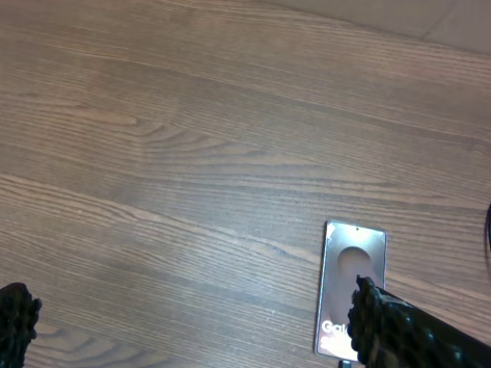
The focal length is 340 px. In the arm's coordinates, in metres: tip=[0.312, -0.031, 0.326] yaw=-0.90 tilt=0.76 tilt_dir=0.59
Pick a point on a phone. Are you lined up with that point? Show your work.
Phone: pixel (355, 243)
Spot straight below the gripper: (173, 289)
Error right in the picture ≈ 0.233 m
Error up in the picture ≈ 0.057 m
Picture right, in the arm's axes = (cos(yaw), sin(yaw)) = (cos(-0.90), sin(-0.90)) = (0.622, -0.783)
Picture up, in the arm's axes = (-sin(yaw), cos(yaw)) = (0.783, 0.622)
Move = error right × picture right + error up × picture up = 0.233 × (0.622, -0.783) + 0.057 × (0.783, 0.622) = (0.190, -0.147) m
Target = tip + move = (0.312, -0.031) + (0.190, -0.147) = (0.502, -0.178) m
Distance to move = √(0.190² + (-0.147)²) = 0.240 m
Lined up (within 0.02 m)? 0.240 ≥ 0.02, so no
